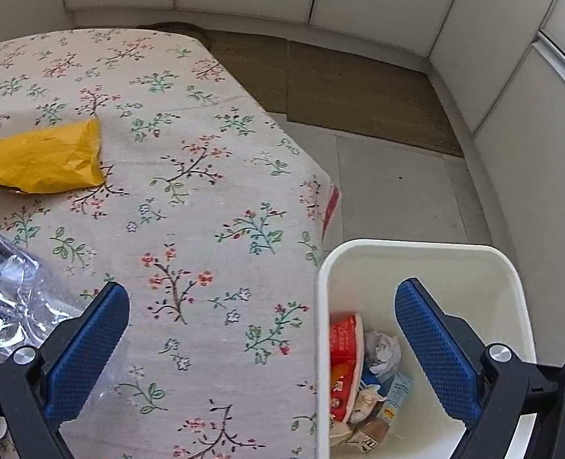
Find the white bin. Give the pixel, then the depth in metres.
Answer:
[420, 257], 0.282 metres

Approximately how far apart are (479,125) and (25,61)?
886 millimetres

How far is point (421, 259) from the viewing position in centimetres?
28.4

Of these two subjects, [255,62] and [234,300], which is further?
[255,62]

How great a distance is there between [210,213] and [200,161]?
54 millimetres

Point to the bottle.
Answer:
(11, 295)

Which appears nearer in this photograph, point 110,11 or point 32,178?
point 32,178

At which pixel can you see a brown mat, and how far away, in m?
[355,96], 0.815 m

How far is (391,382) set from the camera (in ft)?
1.362

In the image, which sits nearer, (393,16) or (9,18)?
(9,18)

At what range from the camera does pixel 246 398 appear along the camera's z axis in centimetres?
19.3

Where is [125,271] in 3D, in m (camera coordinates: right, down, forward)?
(-0.113, 0.032, 0.221)

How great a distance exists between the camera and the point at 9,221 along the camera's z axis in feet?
0.706

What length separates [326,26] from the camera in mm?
834

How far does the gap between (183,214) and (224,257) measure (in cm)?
4.9

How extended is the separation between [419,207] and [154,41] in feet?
1.909

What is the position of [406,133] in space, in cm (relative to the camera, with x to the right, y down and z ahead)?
(31.7, -23.6, 77.5)

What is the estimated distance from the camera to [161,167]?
0.889 feet

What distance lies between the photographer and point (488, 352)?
6.8 cm

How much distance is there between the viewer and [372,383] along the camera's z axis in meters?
0.415
